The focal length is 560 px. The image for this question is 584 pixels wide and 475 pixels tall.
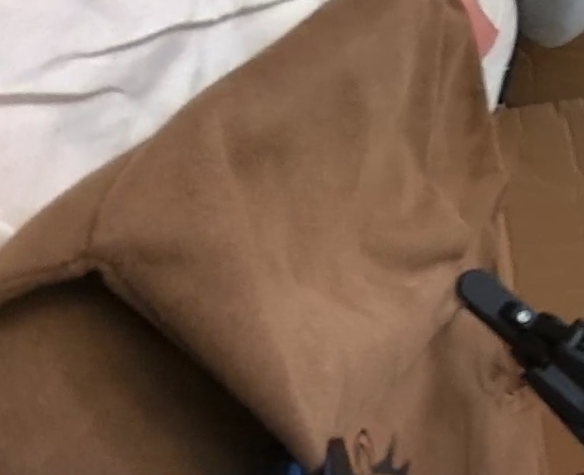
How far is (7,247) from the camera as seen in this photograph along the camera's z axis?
10.4cm

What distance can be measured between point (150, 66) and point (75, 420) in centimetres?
9.4

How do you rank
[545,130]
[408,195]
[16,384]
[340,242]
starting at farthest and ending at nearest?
[545,130] → [408,195] → [340,242] → [16,384]

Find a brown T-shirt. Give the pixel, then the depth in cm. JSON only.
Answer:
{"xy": [312, 205], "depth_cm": 18.9}

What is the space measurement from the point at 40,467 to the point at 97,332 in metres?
0.03

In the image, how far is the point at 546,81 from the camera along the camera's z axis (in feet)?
1.69

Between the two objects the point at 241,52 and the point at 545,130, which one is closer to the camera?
the point at 241,52

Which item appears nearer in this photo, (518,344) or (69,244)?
(69,244)

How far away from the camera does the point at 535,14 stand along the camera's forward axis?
1.168 ft

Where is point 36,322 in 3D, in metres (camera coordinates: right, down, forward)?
(-0.056, 0.017, 0.113)

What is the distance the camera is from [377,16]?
0.21 metres

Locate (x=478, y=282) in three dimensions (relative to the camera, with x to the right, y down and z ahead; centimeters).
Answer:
(9.5, 2.1, 27.4)

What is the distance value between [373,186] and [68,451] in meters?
0.15

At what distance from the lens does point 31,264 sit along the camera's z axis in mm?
104

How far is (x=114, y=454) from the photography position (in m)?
0.12

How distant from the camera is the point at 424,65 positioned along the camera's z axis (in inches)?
9.65

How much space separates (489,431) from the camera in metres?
0.34

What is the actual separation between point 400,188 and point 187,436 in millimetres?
150
